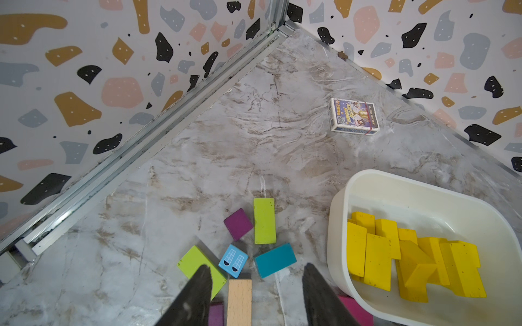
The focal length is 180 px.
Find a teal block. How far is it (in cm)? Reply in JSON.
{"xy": [276, 259], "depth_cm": 23.0}
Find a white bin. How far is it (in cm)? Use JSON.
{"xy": [439, 212], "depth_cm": 28.7}
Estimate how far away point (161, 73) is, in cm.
30.5
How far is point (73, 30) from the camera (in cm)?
19.6
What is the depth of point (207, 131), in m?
0.306
